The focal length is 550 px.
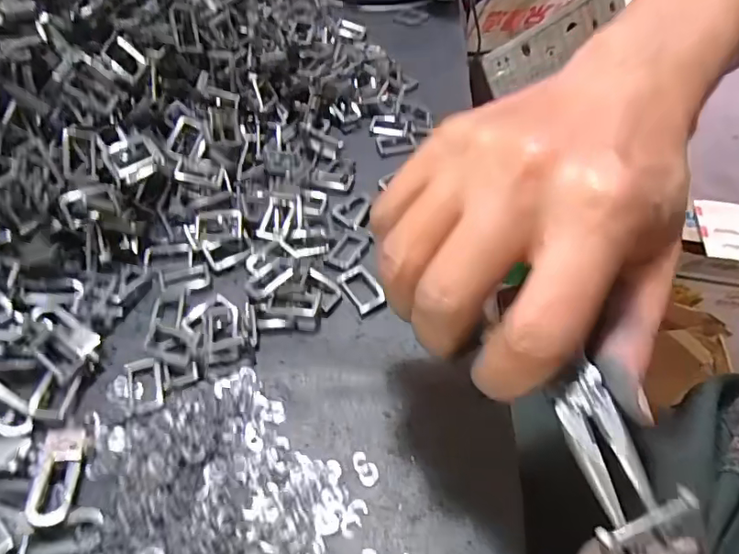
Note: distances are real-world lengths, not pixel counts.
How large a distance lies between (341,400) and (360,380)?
1.3 cm

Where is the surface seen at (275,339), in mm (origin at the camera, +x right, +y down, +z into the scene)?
(-45, 30, 260)

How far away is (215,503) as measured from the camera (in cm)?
20.5

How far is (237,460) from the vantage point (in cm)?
21.8

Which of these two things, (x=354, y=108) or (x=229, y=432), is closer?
(x=229, y=432)

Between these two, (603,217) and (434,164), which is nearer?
(603,217)

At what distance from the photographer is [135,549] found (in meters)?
0.182

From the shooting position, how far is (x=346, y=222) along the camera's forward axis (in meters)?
0.312

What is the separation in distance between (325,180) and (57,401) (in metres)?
0.185

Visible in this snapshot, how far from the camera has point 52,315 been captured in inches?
10.18

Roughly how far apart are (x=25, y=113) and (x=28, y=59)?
0.028 meters

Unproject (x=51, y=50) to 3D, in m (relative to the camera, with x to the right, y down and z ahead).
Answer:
(-0.164, -0.117, 0.285)

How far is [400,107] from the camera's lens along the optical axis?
383mm

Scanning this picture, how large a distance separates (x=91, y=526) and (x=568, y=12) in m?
0.721

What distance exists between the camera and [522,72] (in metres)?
0.687

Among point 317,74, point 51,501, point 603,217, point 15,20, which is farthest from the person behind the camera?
point 317,74

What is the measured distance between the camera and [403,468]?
0.719 ft

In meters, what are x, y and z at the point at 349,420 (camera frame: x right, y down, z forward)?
(-0.008, 0.062, 0.234)

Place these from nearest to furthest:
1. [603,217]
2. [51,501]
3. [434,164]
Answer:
[603,217] → [434,164] → [51,501]

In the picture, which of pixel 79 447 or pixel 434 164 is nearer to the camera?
pixel 434 164

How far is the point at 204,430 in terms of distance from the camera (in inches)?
8.79

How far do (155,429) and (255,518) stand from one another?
0.189 feet

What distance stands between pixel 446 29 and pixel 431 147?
1.187 ft
